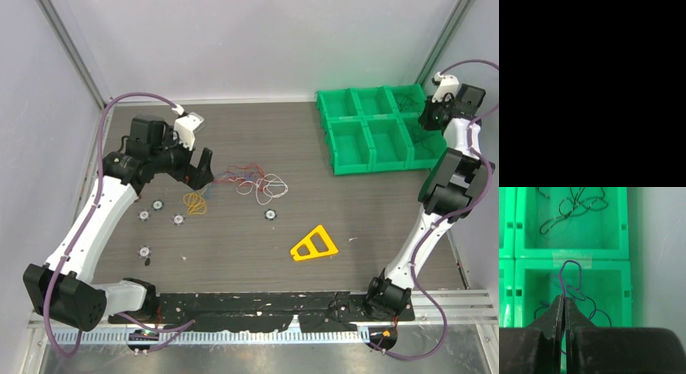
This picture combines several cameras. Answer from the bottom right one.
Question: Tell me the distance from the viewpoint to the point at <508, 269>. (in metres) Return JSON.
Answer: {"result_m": 0.162}

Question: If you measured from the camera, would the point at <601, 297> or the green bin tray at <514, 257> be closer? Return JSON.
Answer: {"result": "green bin tray at <514, 257>"}

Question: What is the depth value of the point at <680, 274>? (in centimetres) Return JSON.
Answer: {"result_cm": 14.1}

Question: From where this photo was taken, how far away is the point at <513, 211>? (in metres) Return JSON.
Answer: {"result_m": 0.168}

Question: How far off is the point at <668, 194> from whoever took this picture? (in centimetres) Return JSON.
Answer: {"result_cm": 16.3}

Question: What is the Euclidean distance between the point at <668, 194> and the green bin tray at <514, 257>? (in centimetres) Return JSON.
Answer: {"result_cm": 15.8}

